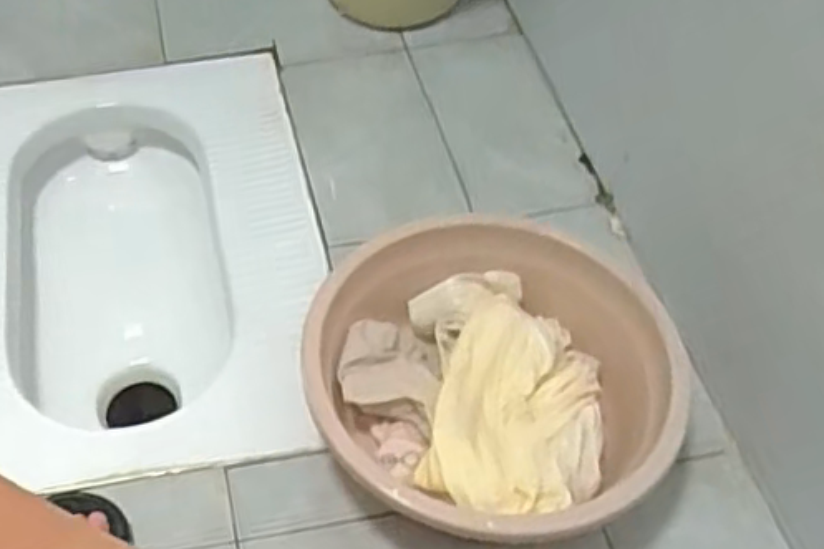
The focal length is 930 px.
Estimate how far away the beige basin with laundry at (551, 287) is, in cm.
79.6
